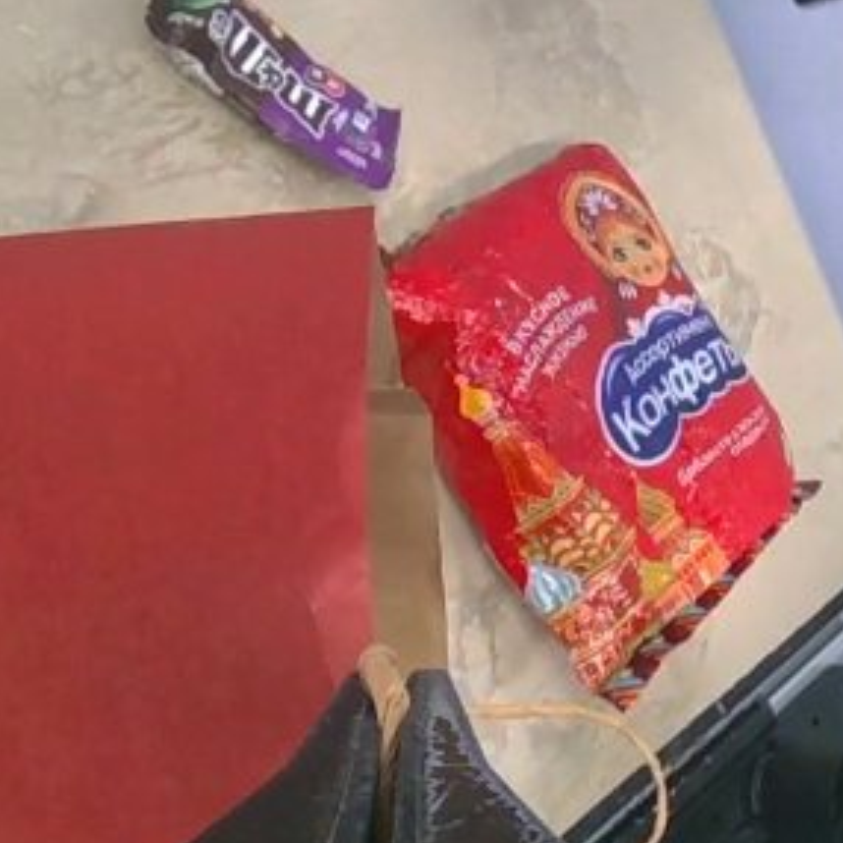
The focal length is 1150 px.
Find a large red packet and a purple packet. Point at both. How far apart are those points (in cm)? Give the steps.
Large red packet: at (608, 431), depth ≈ 54.3 cm
Purple packet: at (222, 39), depth ≈ 49.5 cm
Gap in the image plane ≈ 24.1 cm
Depth gap = 54.3 - 49.5 = 4.8 cm
Total distance = √(gap in the image plane² + depth gap²) = √(24.1² + 4.8²) = 24.6 cm
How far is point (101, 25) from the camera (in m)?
0.490
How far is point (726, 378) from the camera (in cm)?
59.3
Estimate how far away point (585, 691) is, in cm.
58.9
